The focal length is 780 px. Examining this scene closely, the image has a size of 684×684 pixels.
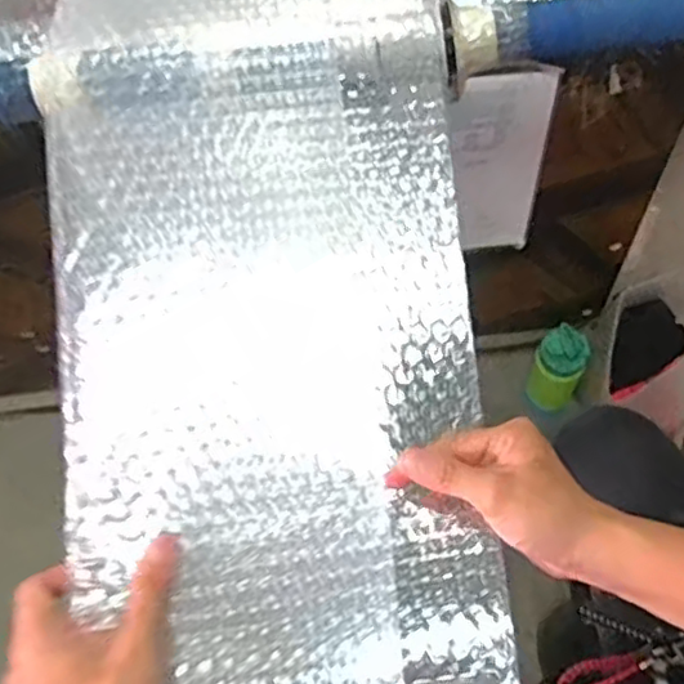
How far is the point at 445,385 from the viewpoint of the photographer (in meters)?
0.451

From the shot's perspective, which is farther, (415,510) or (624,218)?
(624,218)

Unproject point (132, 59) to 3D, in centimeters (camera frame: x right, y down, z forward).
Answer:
(-12.0, -16.8, 47.5)

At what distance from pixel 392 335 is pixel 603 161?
0.424 meters

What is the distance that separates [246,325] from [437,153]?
0.494ft

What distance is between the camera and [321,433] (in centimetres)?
45.3

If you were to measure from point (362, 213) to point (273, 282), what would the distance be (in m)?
0.066

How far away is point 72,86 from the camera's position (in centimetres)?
47.5

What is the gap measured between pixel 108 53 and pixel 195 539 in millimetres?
284

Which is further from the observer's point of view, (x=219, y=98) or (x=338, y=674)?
(x=219, y=98)

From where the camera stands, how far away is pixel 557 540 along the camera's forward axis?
398mm

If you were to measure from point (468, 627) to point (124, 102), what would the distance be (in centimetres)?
35.2

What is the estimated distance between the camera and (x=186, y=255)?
0.461 m

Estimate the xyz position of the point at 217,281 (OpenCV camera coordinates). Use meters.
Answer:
(-0.068, -0.036, 0.461)

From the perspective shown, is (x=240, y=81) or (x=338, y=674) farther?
(x=240, y=81)

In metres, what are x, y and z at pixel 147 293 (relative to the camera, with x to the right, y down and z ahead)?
(-0.105, -0.029, 0.458)

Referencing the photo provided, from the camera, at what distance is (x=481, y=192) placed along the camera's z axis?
0.789m

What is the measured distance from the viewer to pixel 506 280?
97.8 centimetres

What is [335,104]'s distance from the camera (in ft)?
1.512

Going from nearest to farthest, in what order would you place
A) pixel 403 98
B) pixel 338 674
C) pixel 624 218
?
pixel 338 674, pixel 403 98, pixel 624 218

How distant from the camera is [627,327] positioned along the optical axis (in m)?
1.084

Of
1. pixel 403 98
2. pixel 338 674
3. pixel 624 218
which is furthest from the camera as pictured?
pixel 624 218

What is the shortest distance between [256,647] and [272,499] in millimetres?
75
